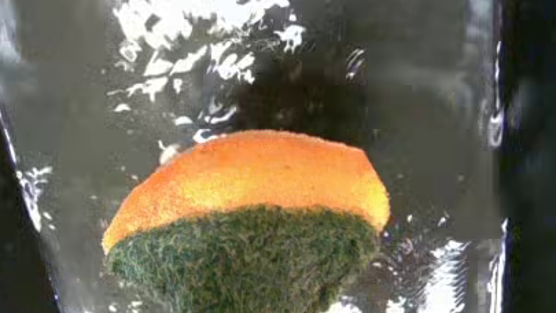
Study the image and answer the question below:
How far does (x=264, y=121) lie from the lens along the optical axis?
0.150 meters

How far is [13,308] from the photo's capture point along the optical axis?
0.508 ft

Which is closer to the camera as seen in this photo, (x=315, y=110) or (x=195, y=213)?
(x=195, y=213)

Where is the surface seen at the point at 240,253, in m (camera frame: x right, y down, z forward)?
(-0.007, 0.017, 0.077)

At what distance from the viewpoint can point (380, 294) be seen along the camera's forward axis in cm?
17.1

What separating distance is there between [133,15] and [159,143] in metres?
0.044

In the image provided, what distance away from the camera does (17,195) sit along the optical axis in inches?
6.25

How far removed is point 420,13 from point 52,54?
119mm

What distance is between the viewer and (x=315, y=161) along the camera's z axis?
88mm

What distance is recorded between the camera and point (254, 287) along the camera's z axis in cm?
7.5

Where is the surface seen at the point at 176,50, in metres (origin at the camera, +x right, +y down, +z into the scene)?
(-0.033, -0.035, 0.143)

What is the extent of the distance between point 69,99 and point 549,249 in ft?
0.523

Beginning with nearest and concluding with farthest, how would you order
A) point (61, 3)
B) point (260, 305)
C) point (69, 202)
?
1. point (260, 305)
2. point (61, 3)
3. point (69, 202)

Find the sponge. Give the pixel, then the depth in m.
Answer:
(243, 225), 0.078 m

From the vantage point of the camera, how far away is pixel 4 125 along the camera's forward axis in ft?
0.499

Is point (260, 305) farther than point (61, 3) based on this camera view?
No

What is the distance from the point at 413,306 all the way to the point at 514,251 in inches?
1.57

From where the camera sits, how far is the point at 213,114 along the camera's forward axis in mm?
150
